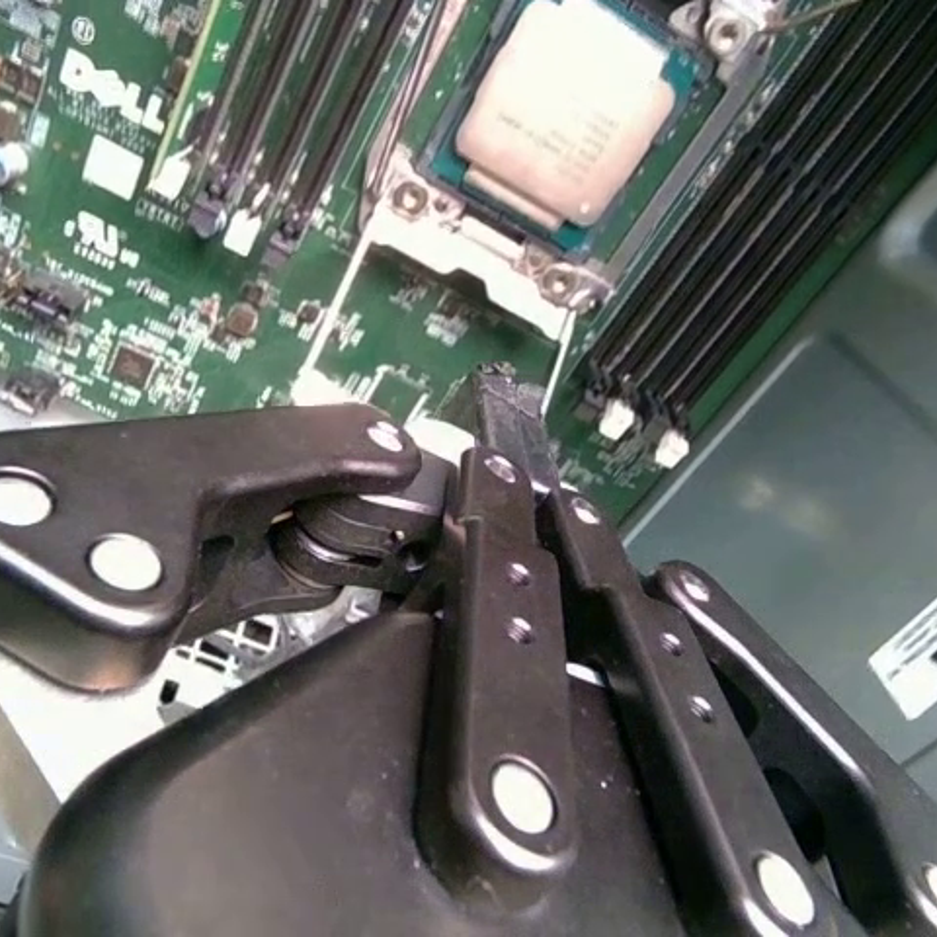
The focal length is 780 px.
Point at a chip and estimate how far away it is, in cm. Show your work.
Pixel: (551, 137)
Edges: (491, 68), (641, 158)
Size in the image = sqrt((641 - 491)^2 + (158 - 68)^2) = 175 px
Real size ≈ 4.3 cm
Depth = focal length * real size / size in the image = 780 * 4.3 / 175 = 19.2 cm
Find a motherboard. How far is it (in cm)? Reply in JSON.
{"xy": [145, 205], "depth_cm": 20.7}
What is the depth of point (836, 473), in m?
0.188
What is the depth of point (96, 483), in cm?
7.6
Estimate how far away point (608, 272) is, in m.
0.215
